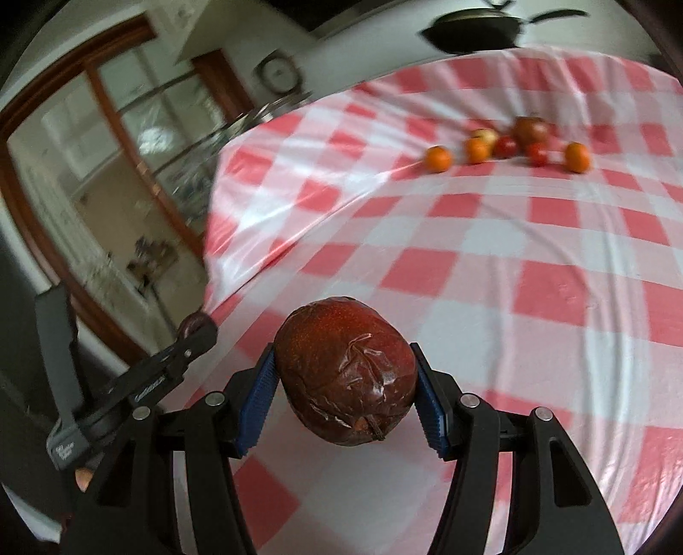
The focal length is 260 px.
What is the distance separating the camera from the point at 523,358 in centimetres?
12.3

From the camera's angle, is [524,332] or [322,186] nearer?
[524,332]

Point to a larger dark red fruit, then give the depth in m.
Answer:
(346, 371), 0.087 m

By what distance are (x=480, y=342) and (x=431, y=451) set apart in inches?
2.87

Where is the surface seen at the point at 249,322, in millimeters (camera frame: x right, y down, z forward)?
(-101, 42, 272)

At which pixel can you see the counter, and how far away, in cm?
(555, 256), 15.8 cm

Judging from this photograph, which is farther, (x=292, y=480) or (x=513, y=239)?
(x=513, y=239)

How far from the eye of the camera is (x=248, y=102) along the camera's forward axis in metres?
1.327

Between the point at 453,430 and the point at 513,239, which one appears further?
the point at 513,239

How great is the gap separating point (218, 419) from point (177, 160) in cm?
168.5

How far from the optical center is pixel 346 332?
3.85 inches

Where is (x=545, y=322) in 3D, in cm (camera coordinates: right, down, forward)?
(12.8, 2.4, 12.9)

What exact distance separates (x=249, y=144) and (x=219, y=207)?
10.1 cm

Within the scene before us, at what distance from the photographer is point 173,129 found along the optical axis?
1.145m

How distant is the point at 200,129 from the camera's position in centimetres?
126.1

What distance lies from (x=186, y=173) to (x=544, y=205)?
1.675 metres

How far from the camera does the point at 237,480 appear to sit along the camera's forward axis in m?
0.136

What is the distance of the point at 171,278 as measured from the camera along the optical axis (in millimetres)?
2772

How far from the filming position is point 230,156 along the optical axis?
31.3 cm
